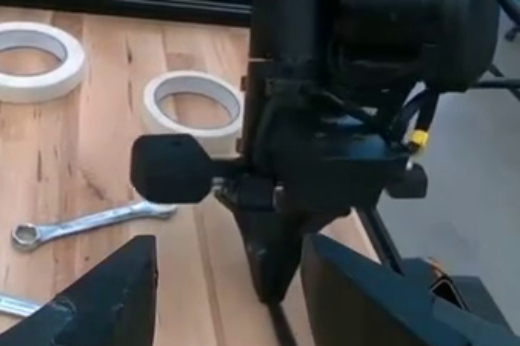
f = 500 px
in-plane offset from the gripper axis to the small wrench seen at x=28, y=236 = left: 12 cm / down: 10 cm
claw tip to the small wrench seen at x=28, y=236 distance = 26 cm
